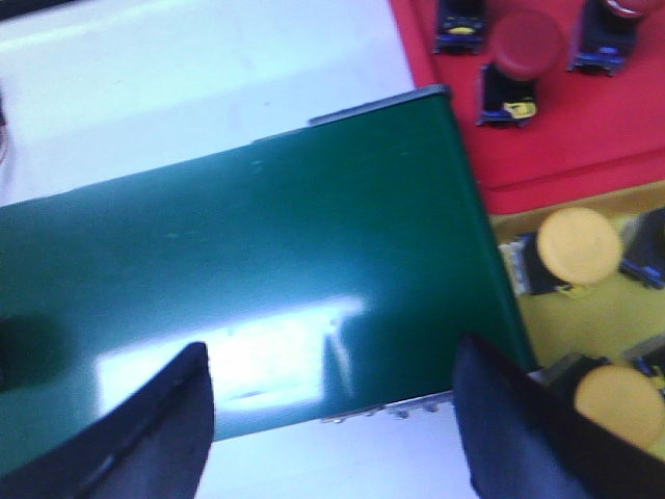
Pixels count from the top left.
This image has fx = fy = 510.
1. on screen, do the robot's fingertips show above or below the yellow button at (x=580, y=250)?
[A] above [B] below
B
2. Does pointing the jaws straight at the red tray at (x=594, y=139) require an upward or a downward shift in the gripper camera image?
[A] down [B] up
B
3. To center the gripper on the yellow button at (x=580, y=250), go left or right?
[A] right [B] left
A
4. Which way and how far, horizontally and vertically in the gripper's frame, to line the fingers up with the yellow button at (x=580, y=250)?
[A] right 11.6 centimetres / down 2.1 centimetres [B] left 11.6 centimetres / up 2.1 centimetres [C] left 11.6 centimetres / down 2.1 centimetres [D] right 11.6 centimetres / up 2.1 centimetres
A
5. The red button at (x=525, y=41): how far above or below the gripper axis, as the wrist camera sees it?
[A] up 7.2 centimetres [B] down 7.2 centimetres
A
